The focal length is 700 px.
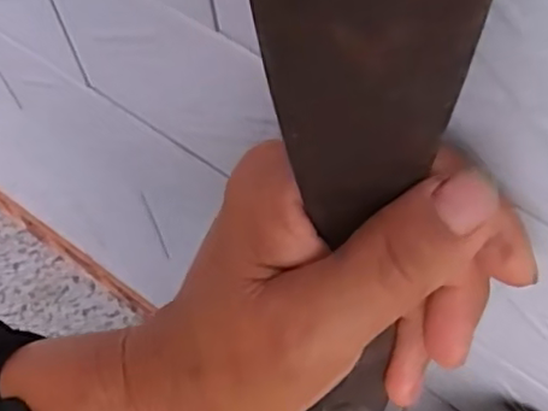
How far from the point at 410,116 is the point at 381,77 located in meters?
0.013

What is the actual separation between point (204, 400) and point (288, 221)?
5.2cm

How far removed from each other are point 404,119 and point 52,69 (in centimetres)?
26.4

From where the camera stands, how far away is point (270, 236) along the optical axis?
0.579 feet

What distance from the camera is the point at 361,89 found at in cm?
14.9

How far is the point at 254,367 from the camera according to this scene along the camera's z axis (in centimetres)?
17.2

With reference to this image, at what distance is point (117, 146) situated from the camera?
401mm

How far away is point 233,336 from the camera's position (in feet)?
0.570

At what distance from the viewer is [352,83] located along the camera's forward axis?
148mm

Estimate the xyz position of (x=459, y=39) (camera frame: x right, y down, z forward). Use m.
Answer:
(0.038, -0.034, 0.139)

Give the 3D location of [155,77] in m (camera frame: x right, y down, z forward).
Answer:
(-0.048, -0.052, 0.293)

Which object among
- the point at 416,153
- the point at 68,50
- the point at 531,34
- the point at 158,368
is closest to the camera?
the point at 531,34

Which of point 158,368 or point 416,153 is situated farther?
point 158,368

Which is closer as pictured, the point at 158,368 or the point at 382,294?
the point at 382,294

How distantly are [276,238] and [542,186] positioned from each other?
0.235 feet

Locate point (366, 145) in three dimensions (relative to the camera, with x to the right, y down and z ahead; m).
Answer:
(0.022, -0.014, 0.161)

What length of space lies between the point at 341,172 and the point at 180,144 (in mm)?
175

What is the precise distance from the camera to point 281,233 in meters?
0.176

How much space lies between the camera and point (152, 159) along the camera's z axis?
1.233 ft

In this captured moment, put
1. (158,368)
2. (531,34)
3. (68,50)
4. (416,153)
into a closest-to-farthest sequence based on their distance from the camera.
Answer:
(531,34) → (416,153) → (158,368) → (68,50)

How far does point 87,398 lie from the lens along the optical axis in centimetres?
20.7

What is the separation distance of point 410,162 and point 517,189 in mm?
43

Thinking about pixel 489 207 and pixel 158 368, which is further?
pixel 158 368
